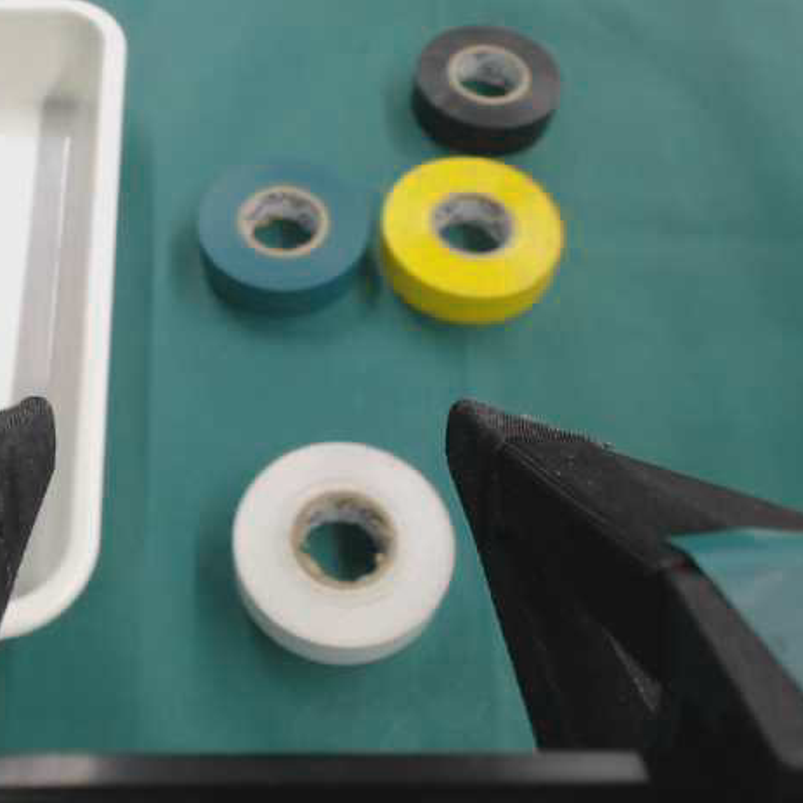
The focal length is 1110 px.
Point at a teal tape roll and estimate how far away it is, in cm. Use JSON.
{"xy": [261, 274], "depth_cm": 45.1}
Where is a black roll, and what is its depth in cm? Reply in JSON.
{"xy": [488, 82], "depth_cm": 52.8}
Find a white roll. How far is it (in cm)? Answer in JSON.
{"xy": [333, 621], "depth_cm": 37.4}
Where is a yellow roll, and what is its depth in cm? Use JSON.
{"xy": [456, 283], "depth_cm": 45.0}
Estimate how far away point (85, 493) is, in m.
0.378
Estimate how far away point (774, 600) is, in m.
0.093
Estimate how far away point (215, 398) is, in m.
0.443
